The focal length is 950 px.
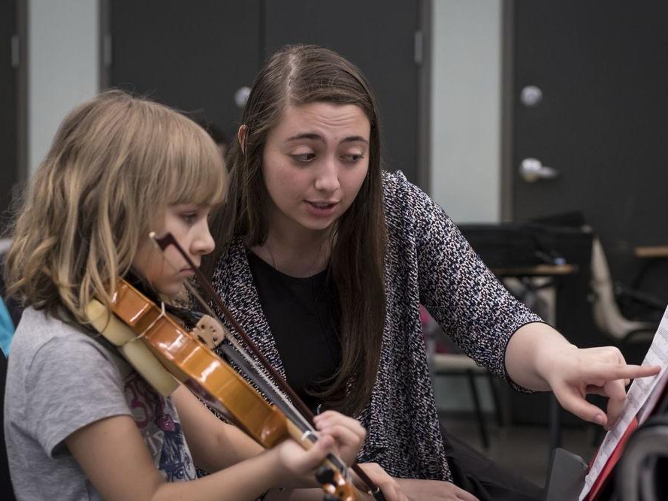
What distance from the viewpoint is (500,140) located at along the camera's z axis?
4.51m

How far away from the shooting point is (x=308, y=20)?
4631 millimetres

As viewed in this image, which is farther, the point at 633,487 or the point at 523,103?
the point at 523,103

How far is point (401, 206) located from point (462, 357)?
8.59 feet

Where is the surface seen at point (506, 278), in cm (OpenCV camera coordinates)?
(74, 12, 405)

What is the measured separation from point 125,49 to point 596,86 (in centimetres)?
233

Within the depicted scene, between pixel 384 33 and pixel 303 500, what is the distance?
3.58m

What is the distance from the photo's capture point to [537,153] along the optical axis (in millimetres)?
4459

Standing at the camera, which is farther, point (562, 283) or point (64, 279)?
point (562, 283)

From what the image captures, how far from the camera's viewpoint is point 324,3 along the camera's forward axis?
15.1 feet

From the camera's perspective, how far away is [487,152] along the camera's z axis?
4525mm

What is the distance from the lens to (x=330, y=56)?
1452 millimetres

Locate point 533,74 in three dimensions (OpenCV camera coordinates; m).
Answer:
(0.94, -0.83, 4.45)

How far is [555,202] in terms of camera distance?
4462 mm

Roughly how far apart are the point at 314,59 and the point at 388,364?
496 mm

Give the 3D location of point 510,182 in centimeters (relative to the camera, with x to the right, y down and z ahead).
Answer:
(84, -32, 452)

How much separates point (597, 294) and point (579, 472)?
10.2ft

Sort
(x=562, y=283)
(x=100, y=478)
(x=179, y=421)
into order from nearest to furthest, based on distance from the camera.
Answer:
(x=100, y=478), (x=179, y=421), (x=562, y=283)

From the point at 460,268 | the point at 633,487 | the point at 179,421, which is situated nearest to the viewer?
the point at 633,487

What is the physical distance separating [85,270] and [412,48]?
3.71m

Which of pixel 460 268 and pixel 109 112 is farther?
pixel 460 268

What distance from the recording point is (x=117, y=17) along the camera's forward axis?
15.8 feet

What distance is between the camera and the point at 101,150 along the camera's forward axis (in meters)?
1.08
